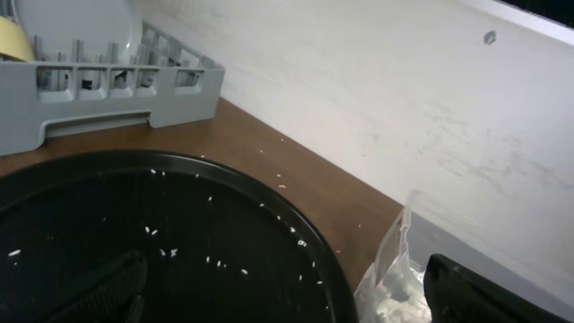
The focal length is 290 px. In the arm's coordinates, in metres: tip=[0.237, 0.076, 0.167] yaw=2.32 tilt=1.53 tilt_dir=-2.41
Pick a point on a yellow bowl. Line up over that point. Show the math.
Yellow bowl: pixel (22, 50)
Where the gripper would land: below the picture
Error right in the picture: about -0.291 m
Error up in the picture: about 0.283 m
Picture right, in the arm's axes = (cos(yaw), sin(yaw)) = (cos(2.32), sin(2.32)) = (-0.681, 0.732)
Picture up, in the arm's axes = (-sin(yaw), cos(yaw)) = (-0.732, -0.681)
Move = error right * picture right + error up * picture up = -0.291 * (-0.681, 0.732) + 0.283 * (-0.732, -0.681) = (-0.009, -0.406) m
Goal = tip + move = (0.237, 0.076) + (-0.009, -0.406) = (0.228, -0.330) m
Length of the move = sqrt((-0.009)^2 + (-0.406)^2) = 0.406 m
Already lined up (within 0.02 m)? 0.406 >= 0.02, so no
